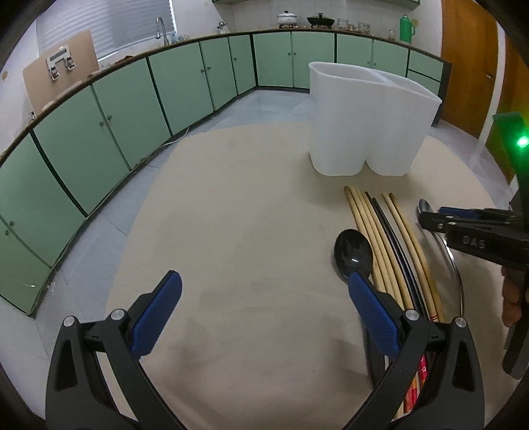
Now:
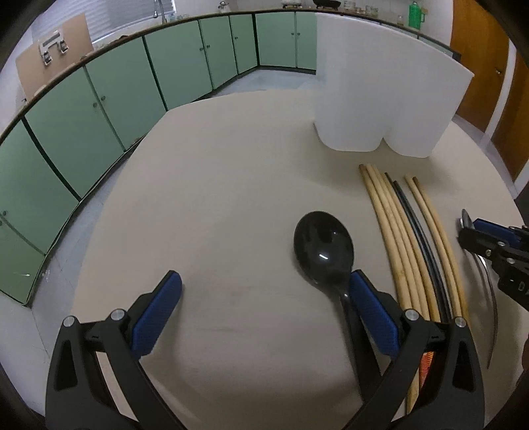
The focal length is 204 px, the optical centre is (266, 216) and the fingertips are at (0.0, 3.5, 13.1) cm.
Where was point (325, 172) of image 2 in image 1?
[317, 194]
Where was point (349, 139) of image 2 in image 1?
[337, 166]
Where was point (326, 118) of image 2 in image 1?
[319, 151]
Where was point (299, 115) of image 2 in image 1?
[296, 146]
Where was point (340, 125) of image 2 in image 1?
[330, 157]
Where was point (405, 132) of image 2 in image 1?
[382, 158]
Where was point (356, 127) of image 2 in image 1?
[342, 158]
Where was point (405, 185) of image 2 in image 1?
[382, 200]
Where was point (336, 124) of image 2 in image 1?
[327, 156]
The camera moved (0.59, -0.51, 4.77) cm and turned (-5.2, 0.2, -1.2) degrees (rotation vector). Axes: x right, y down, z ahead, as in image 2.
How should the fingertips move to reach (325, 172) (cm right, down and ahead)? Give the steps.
Same point in image 1: (317, 194)
Lens distortion: small
Corrected for the turn = (317, 194) rotated by (5.2, -0.2, 1.2) degrees = (318, 176)
Disparity in x = 318 − 325 = -7 px, too small to triangulate
Estimated depth ≈ 15.2 cm
Right of the camera ≈ 4.7 cm
Down from the camera ≈ -3.5 cm
From the fingertips = (right, down, depth) − fingertips = (4.7, -3.5, 15.2) − (0.0, 3.5, 13.1) = (4.7, -7.0, 2.1) cm
Would closing now pinch that exact spot? no
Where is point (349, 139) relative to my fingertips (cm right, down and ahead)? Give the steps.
Same point in image 1: (337, 166)
Lens distortion: too large to triangulate
Estimated depth ≈ 15.3 cm
Right of the camera ≈ 7.0 cm
Down from the camera ≈ -6.5 cm
From the fingertips = (right, down, depth) − fingertips = (7.0, -6.5, 15.3) − (0.0, 3.5, 13.1) = (7.0, -10.0, 2.2) cm
Would closing now pinch that exact spot? no
